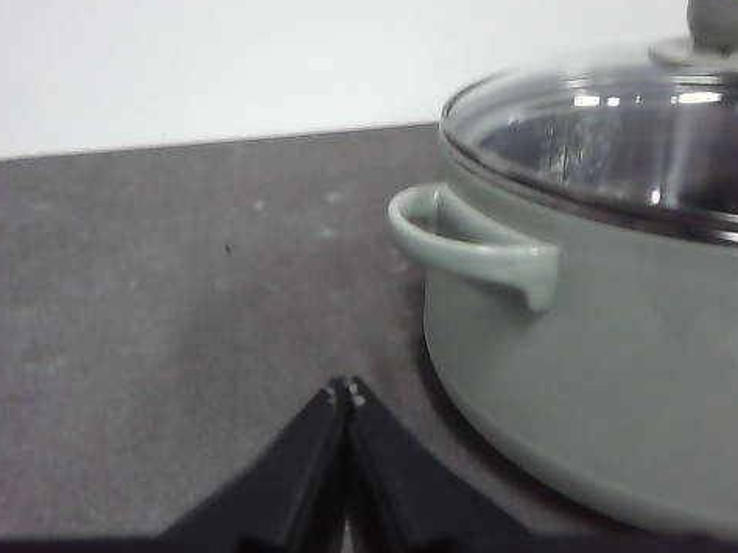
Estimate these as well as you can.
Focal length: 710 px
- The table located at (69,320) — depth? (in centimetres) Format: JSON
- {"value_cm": 43.9}
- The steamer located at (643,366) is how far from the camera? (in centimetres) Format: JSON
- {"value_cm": 23.2}
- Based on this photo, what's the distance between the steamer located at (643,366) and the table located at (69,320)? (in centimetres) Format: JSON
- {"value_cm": 34.5}
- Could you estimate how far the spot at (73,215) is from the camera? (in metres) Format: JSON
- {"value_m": 0.593}
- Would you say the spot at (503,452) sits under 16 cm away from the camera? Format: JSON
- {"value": false}
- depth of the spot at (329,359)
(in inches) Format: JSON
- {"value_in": 15.5}
